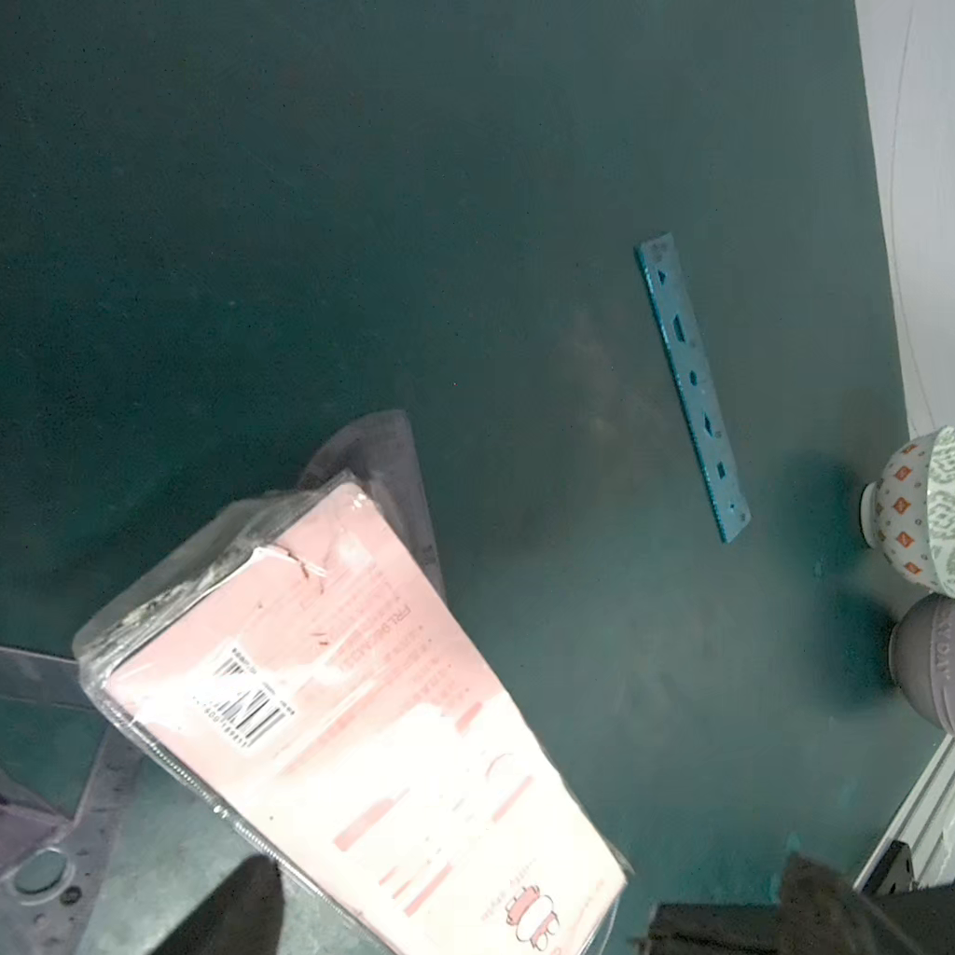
in-plane offset from the gripper axis to the blue ruler - Right 8 cm; up 2 cm
camera range to the blue ruler - 34 cm
